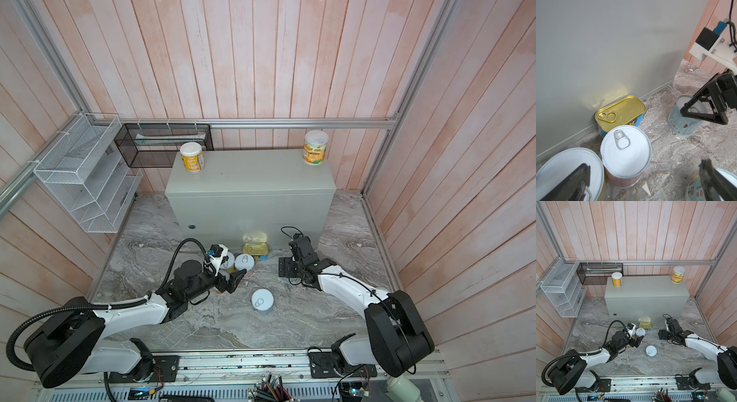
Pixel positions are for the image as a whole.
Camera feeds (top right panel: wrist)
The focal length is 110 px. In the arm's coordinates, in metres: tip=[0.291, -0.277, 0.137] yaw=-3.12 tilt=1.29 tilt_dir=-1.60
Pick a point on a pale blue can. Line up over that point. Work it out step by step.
Pale blue can: at (682, 122)
Where the gripper would land: (628, 198)
Error right in the image ≈ 0.106 m
Error up in the image ≈ 0.123 m
Image right, in the arm's axes = (cos(yaw), sin(yaw)) = (cos(-3.12), sin(-3.12)) = (-1.000, -0.022)
Image up, in the arm's axes = (-sin(yaw), cos(yaw)) = (0.022, -1.000)
Move = error right * image right + error up * image up = 0.106 * (-1.000, -0.022) + 0.123 * (0.022, -1.000) = (-0.103, -0.125) m
Target = tip + move = (0.291, -0.277) + (-0.103, -0.125) = (0.188, -0.402) m
Length of the move = sqrt((-0.103)^2 + (-0.125)^2) = 0.162 m
Already lined up (within 0.02 m)? 0.162 >= 0.02, so no
